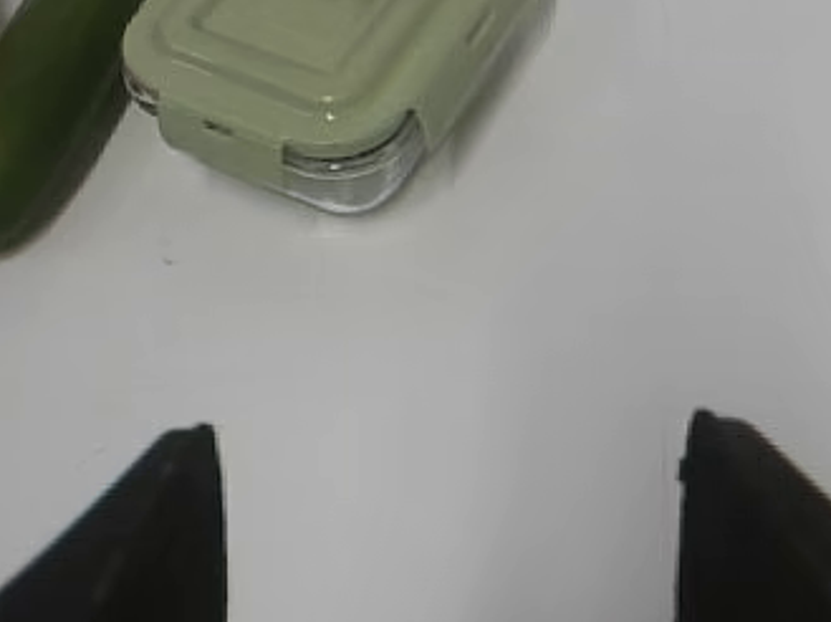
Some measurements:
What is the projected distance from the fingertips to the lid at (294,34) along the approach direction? 0.285 m
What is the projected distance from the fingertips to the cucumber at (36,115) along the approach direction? 0.297 m
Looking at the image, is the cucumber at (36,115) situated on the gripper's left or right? left
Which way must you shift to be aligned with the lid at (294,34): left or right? left
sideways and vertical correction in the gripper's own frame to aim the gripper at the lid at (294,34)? 0.043 m left, 0.026 m down
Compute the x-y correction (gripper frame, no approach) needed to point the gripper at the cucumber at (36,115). 0.131 m left, 0.055 m down
